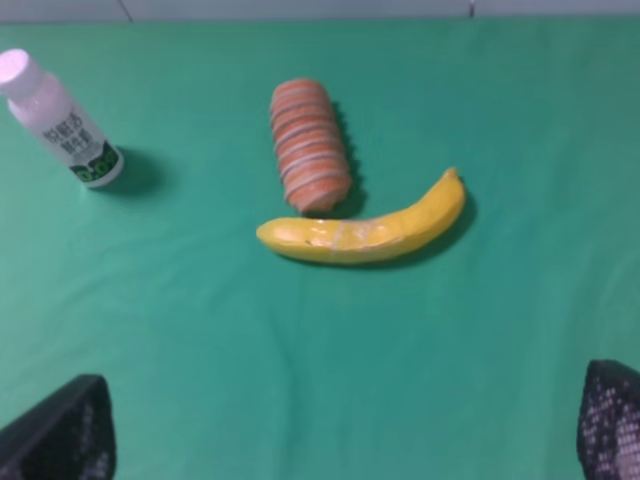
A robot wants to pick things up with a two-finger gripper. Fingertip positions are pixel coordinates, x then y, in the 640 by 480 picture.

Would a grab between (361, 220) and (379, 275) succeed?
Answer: Yes

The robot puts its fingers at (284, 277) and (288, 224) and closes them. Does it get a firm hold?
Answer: No

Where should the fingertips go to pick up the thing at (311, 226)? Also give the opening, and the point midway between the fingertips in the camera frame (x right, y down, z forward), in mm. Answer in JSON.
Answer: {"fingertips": [[357, 286], [391, 206]], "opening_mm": 83, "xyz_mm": [49, 2, 519]}

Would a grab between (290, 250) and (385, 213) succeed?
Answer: No

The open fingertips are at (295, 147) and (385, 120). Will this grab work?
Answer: No

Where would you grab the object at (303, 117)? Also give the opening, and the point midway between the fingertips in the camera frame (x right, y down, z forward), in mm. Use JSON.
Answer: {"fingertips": [[267, 163], [352, 139]], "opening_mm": 85, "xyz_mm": [-8, -88, 575]}

